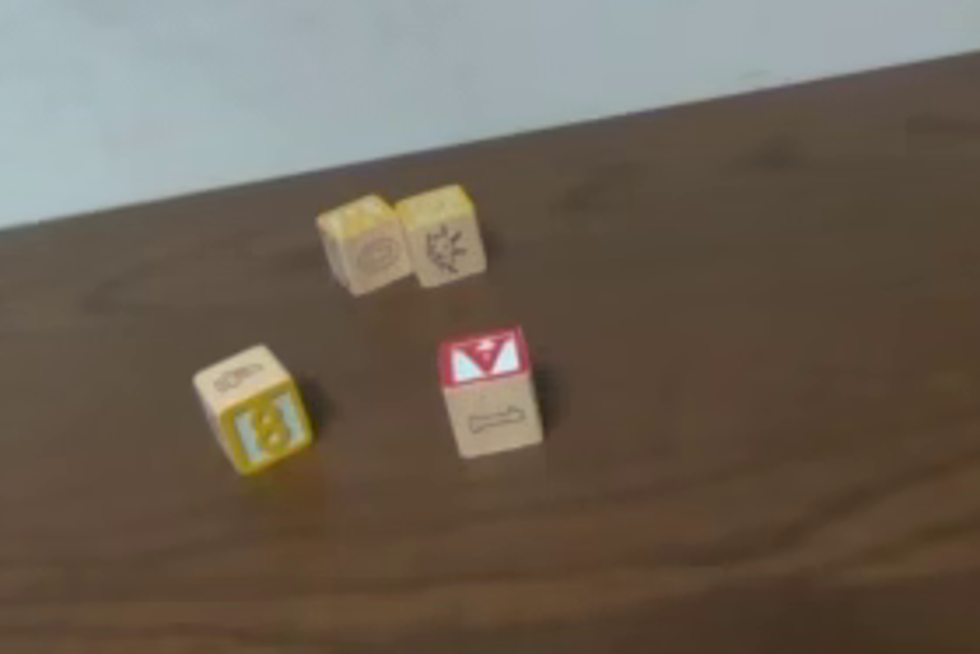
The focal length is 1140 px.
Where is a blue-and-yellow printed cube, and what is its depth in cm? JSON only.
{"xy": [250, 393], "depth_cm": 39.4}
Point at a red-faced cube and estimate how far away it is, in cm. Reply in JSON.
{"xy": [481, 358], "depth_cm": 38.0}
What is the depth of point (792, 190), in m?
0.496
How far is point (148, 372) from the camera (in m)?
0.480
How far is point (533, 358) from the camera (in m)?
0.427
